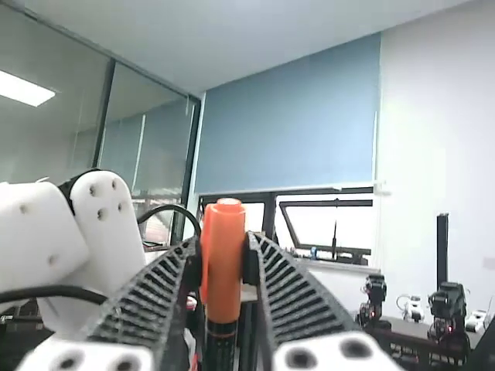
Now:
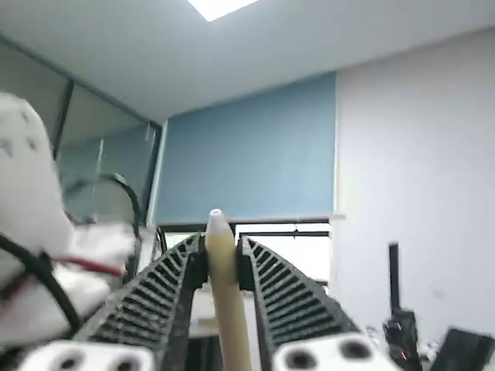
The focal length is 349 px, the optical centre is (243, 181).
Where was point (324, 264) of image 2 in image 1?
[368, 234]
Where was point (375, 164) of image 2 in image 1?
[423, 130]
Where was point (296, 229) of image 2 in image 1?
[337, 198]
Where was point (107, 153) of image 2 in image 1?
[149, 128]
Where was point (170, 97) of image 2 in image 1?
[207, 69]
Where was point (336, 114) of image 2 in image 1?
[380, 79]
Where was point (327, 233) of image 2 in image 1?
[371, 203]
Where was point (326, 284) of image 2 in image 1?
[370, 253]
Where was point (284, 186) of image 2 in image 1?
[325, 156]
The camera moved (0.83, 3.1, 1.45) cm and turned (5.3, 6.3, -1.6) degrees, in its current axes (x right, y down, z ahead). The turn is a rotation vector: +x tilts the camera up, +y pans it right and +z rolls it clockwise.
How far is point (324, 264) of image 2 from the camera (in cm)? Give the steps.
Match in image 1: (368, 234)
Lens distortion: small
Corrected for the turn = (368, 234) rotated by (-5.3, -6.3, 1.6) degrees = (326, 268)
Parallax in y = 268 - 264 = 4 px, too small to triangulate
Depth ≈ 223.0 cm
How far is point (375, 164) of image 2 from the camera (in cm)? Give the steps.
Match in image 1: (423, 130)
Lens distortion: small
Corrected for the turn = (423, 130) rotated by (-5.3, -6.3, 1.6) degrees = (376, 169)
Parallax in y = 169 - 164 = 5 px, too small to triangulate
Depth ≈ 218.1 cm
